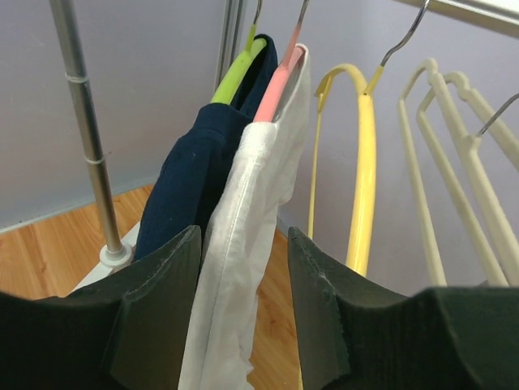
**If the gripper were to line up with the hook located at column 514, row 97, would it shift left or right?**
Right

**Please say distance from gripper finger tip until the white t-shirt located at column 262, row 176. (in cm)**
4.8 centimetres

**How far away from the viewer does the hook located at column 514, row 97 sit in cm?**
36.2 centimetres

